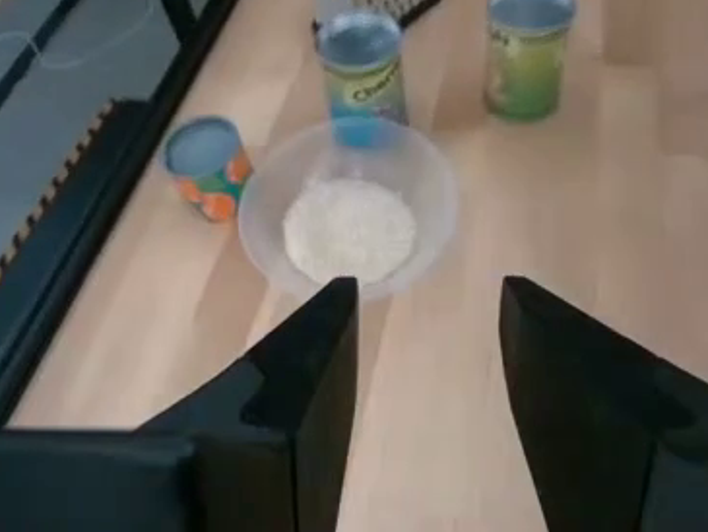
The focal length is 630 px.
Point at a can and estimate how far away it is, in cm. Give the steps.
Pixel: (532, 6)
Edge pixels: (490, 47), (566, 49)
Size in pixels = sqrt((566 - 490)^2 + (49 - 47)^2) = 76 px
Real size: about 5.7 cm
Depth = focal length * real size / size in pixels = 630 * 5.7 / 76 = 47.2 cm
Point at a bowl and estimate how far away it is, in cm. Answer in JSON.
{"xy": [365, 148], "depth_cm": 49.9}
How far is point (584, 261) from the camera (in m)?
0.453
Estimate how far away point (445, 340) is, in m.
0.429
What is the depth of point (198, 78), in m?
0.621
